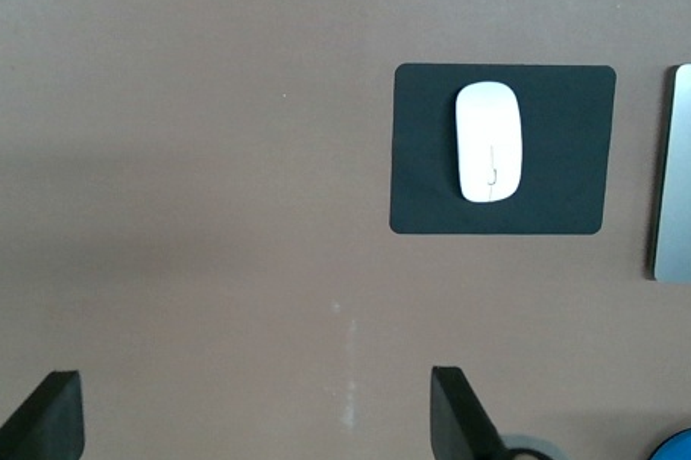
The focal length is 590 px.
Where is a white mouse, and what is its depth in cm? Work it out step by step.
Location: (489, 119)
Opposite edges: (485, 82), (493, 200)
Apparent size = sqrt((493 - 485)^2 + (200 - 82)^2) = 118 px
Actual size: about 11.0 cm
Distance = focal length * actual size / apparent size = 590 * 11.0 / 118 = 55.0 cm
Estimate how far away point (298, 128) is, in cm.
54.8
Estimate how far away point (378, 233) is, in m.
0.567
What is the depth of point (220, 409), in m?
0.596
